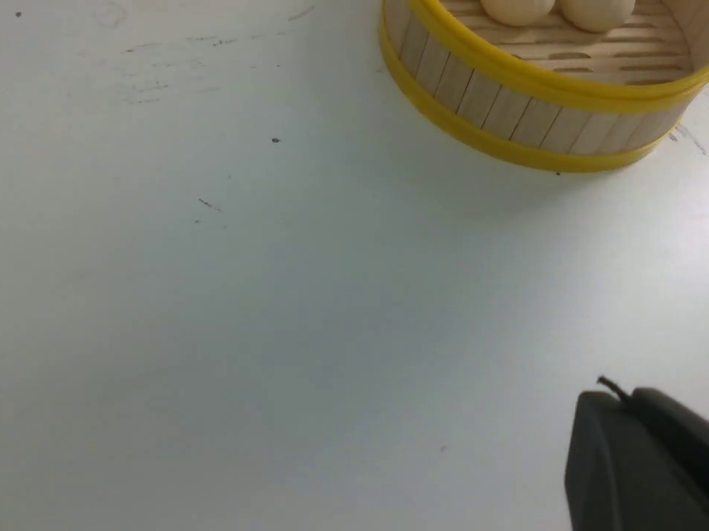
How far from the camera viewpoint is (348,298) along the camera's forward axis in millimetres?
344

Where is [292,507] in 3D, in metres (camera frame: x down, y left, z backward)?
(0.103, 0.026, -0.283)

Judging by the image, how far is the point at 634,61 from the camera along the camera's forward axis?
44.6 cm

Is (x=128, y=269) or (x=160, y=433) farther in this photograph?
(x=128, y=269)

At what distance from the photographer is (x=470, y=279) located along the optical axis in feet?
1.20

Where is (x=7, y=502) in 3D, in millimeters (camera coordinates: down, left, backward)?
(94, 137, -265)

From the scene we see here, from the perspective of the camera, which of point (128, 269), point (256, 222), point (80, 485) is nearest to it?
point (80, 485)

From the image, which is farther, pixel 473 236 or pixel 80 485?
pixel 473 236

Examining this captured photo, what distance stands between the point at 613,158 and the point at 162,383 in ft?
0.98

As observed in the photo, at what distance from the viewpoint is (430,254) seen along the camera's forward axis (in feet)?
1.21

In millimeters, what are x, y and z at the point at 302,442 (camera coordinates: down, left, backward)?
(79, 23, -299)

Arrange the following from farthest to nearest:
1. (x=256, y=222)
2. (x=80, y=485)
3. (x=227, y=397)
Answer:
(x=256, y=222), (x=227, y=397), (x=80, y=485)

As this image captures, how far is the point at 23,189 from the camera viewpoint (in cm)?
34.5

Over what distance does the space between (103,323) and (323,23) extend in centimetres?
26.0

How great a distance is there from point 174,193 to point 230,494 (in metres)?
0.16

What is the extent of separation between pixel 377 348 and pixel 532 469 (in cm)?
9.2

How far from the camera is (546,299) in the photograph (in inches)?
14.45

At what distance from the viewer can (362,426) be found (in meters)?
0.31

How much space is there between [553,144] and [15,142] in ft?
0.99

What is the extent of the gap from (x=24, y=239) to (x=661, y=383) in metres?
0.33

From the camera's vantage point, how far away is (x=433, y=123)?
427 millimetres

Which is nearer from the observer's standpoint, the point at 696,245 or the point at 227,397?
the point at 227,397

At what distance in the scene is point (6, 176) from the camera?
1.141 feet
